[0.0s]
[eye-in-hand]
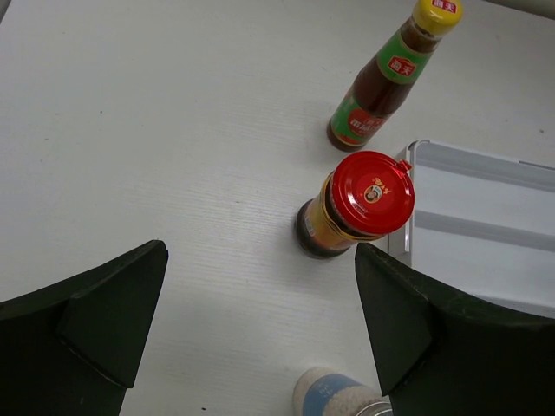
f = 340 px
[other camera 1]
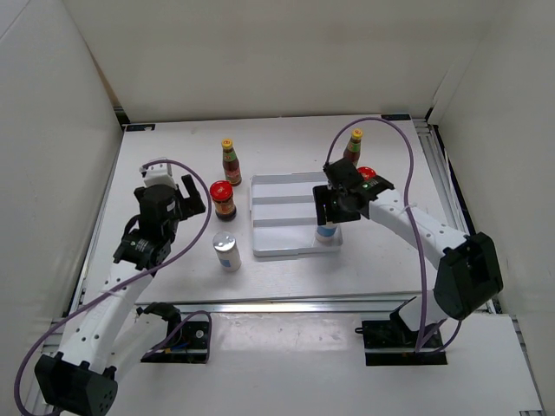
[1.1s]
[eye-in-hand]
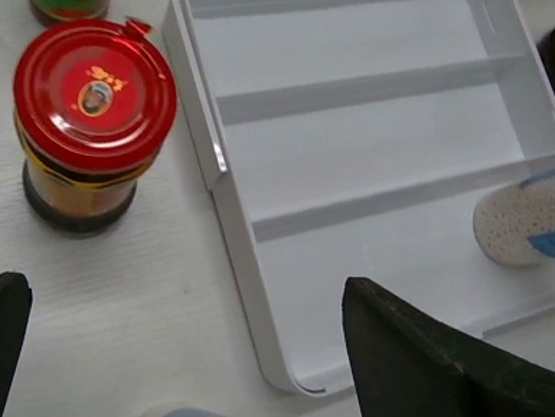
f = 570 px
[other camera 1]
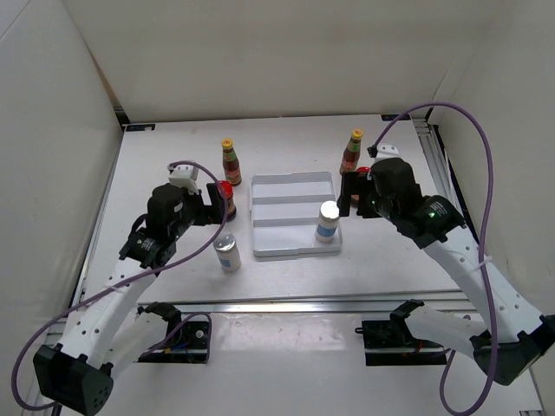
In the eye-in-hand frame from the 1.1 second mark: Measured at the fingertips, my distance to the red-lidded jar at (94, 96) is 10.8 cm.
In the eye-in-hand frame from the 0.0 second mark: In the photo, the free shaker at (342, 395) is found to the right of the gripper.
